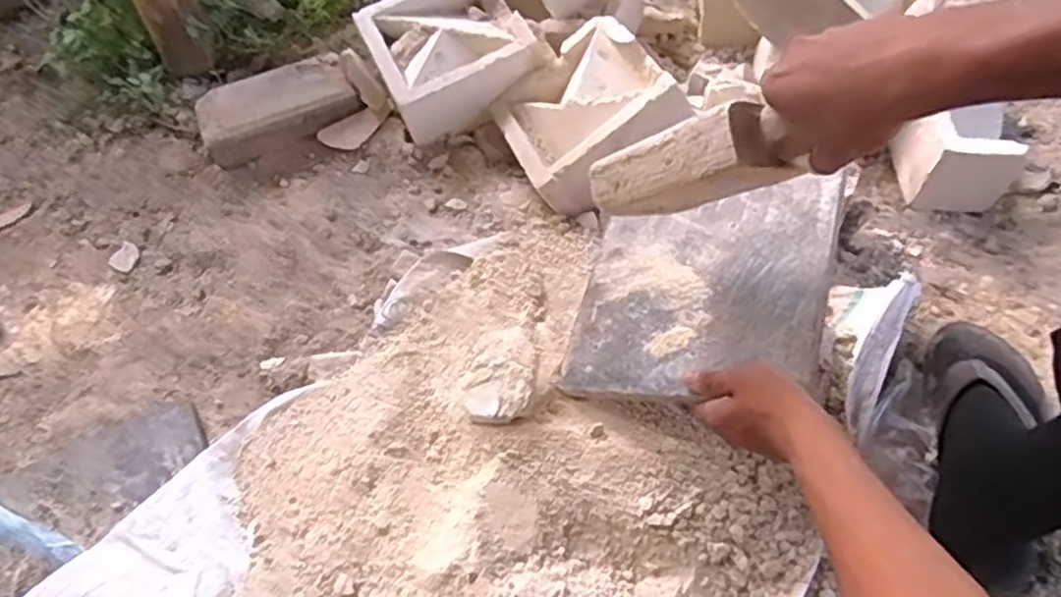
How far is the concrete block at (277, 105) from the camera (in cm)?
99.4
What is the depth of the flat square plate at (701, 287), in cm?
66.9
